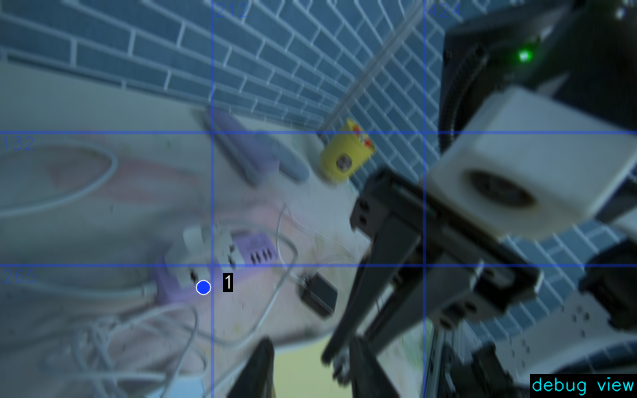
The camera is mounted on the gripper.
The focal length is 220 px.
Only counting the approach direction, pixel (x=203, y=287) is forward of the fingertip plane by 12 centimeters.
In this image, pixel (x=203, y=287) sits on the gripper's left.
